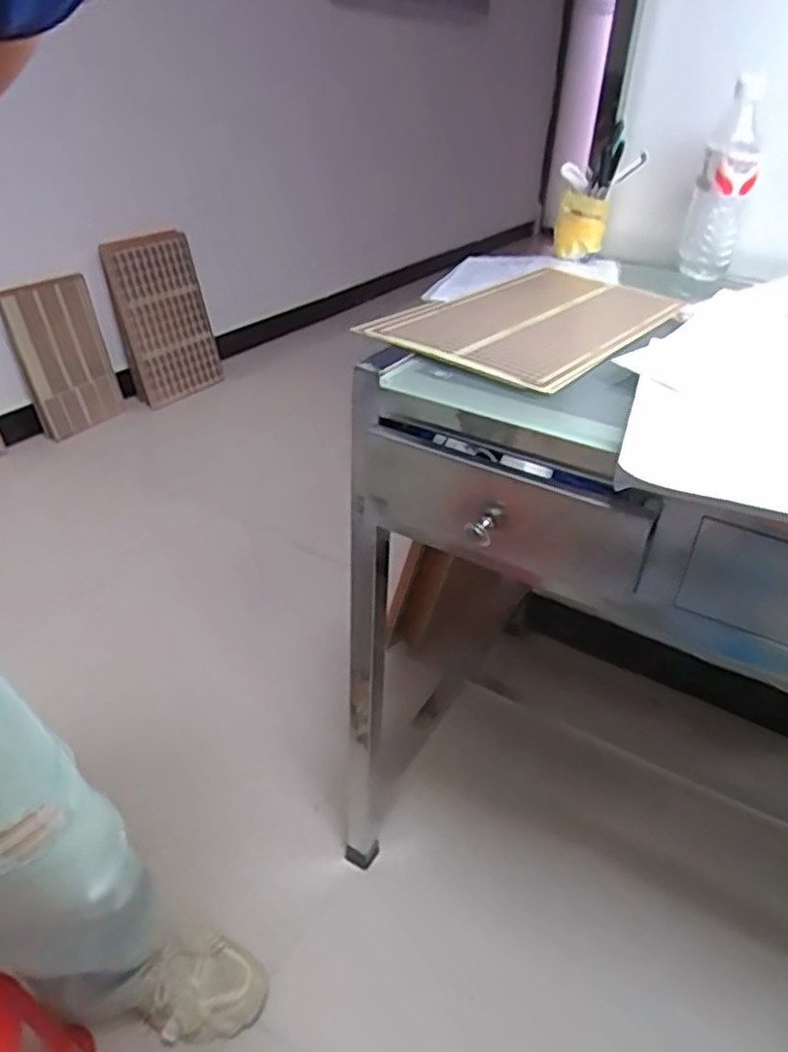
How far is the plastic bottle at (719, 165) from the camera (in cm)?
89.8
